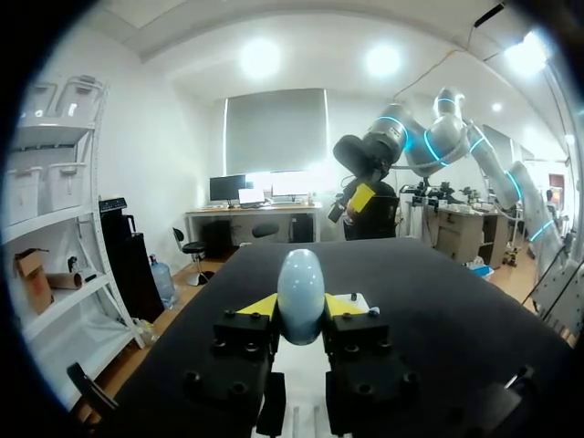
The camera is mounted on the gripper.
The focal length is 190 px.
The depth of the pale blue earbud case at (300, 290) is 8.7 centimetres.
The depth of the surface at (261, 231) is 183.1 centimetres.
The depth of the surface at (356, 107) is 241.1 centimetres.
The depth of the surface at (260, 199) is 229.8 centimetres.
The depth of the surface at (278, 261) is 53.8 centimetres.
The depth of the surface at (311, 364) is 18.3 centimetres.
